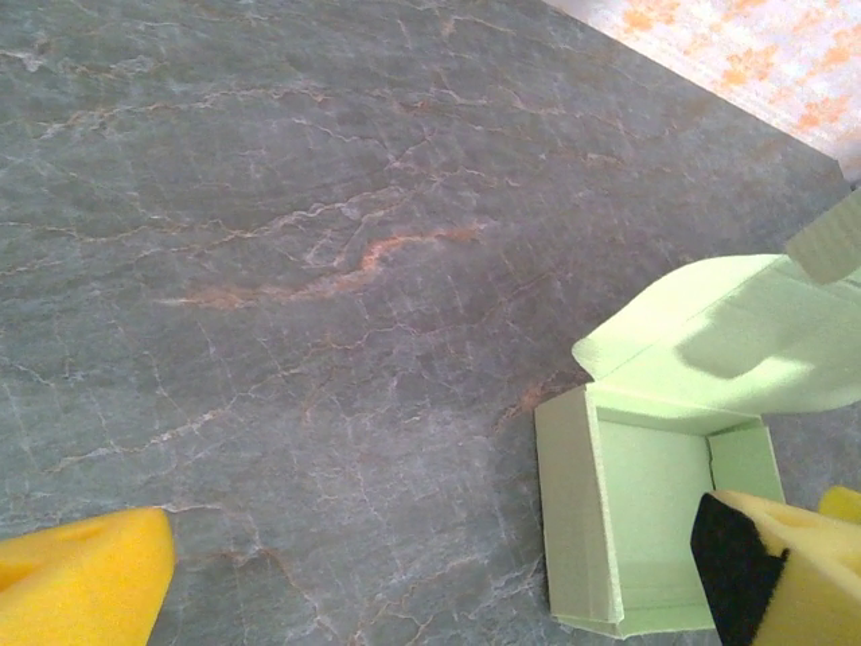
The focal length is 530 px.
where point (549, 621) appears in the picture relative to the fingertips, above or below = below
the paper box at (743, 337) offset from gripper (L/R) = right: 13.5 cm
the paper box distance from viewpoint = 22.8 cm
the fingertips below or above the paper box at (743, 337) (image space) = below
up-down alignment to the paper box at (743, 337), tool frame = down: 3.2 cm
